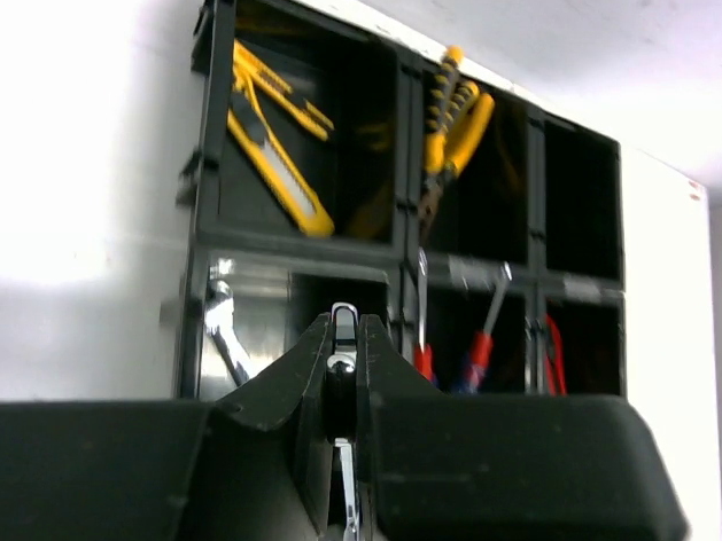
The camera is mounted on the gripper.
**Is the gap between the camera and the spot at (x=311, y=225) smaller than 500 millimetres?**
yep

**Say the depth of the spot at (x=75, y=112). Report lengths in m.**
0.251 metres

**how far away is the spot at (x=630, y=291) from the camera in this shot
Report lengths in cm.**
53.5 centimetres

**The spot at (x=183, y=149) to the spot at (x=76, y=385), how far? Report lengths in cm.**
14.9 centimetres

